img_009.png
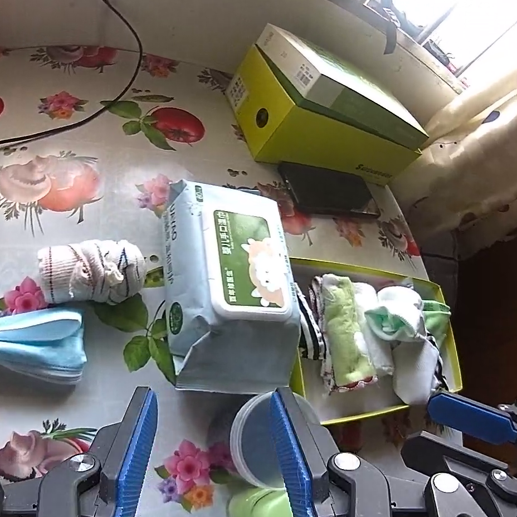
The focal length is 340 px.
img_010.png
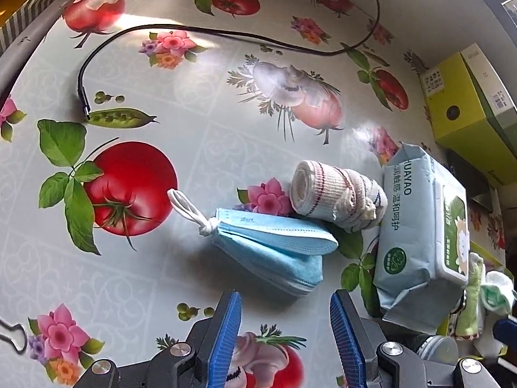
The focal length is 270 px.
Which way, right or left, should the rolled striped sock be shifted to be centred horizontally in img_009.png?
right

